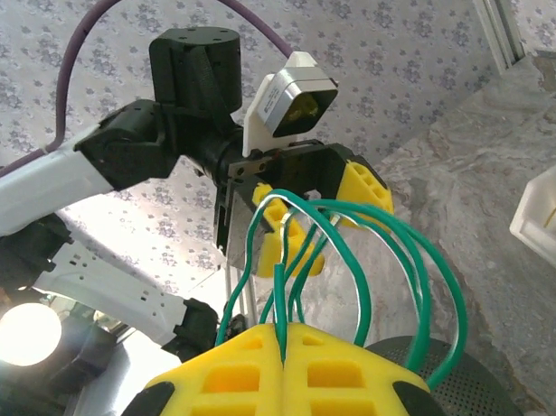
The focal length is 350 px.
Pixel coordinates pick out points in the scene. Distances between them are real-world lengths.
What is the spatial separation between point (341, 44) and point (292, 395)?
0.730 meters

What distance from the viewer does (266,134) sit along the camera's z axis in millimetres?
263

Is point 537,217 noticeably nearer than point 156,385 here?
No

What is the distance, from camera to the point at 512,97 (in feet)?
2.065

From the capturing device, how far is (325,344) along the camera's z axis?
0.079 m

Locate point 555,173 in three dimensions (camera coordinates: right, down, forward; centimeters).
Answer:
(30.7, -3.8, 38.5)

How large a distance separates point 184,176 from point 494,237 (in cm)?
58.6

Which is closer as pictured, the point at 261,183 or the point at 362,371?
the point at 362,371

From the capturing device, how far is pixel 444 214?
54.7cm

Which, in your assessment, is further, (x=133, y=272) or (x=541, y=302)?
(x=133, y=272)

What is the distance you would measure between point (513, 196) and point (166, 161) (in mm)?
465

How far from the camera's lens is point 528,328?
36.9 centimetres

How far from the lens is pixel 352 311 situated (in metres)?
0.532

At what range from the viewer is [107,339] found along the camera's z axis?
0.917 m

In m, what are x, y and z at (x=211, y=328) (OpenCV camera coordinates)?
(-0.106, 0.190, 0.557)

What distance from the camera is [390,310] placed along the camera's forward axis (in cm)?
49.1

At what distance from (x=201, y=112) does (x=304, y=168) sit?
9.4 centimetres
